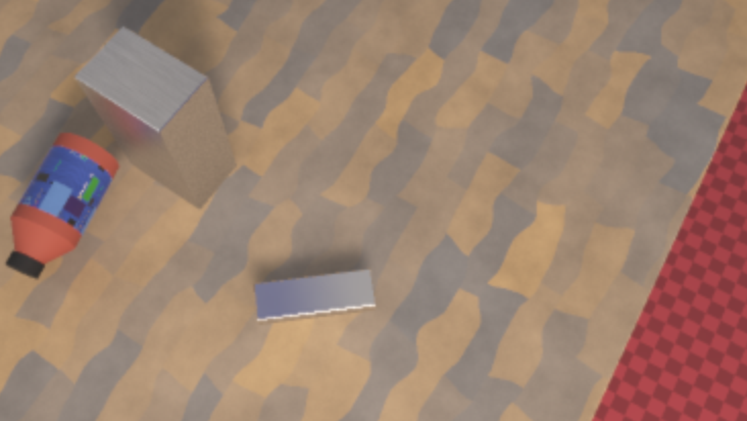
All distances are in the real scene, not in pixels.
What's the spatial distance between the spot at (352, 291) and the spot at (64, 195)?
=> 26.8 centimeters
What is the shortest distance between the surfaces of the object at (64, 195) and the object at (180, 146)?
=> 1.2 centimeters
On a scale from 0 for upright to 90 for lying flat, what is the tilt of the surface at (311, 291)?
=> 90°
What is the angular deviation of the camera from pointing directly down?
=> 25°
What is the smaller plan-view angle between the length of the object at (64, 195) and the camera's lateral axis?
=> 71°
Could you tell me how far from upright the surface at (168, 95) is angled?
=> 90°
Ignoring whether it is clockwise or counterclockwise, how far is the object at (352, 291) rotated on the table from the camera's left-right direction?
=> 9°
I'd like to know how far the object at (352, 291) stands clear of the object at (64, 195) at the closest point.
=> 16.6 centimeters
